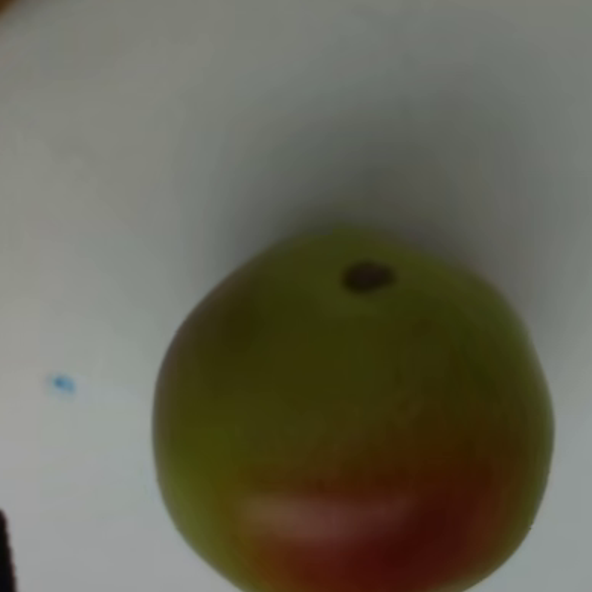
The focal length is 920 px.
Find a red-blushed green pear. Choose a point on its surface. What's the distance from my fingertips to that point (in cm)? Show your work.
Where the fingertips would meet: at (367, 550), depth ≈ 12.0 cm
Red-blushed green pear: at (354, 415), depth ≈ 13.3 cm
Forward = object depth - fingertip depth = 13.3 - 12.0 = 1.3 cm
Right of the fingertips ≈ -0.1 cm
Down from the fingertips ≈ -1.6 cm
Distance = √(forward² + right² + down²) = √(1.3² + (-0.1)² + (-1.6)²) = 2.1 cm
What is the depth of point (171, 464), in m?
0.142
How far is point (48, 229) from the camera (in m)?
0.197
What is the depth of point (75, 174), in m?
0.193
